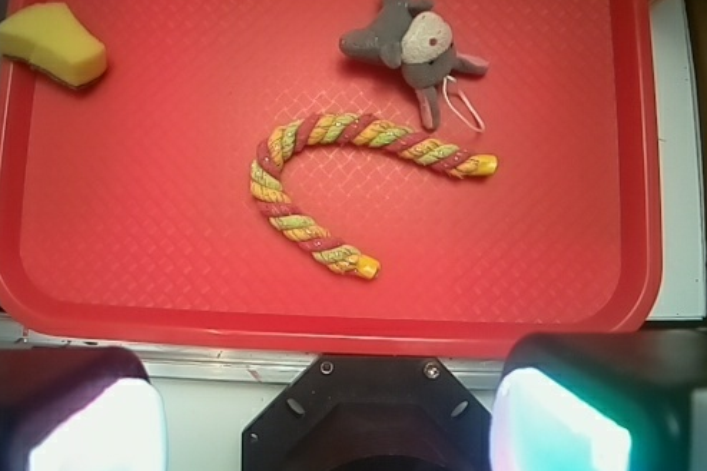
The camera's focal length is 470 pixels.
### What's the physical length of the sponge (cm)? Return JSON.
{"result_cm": 7.6}

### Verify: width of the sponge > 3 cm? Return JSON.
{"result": true}

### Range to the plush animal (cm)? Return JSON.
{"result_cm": 30.5}

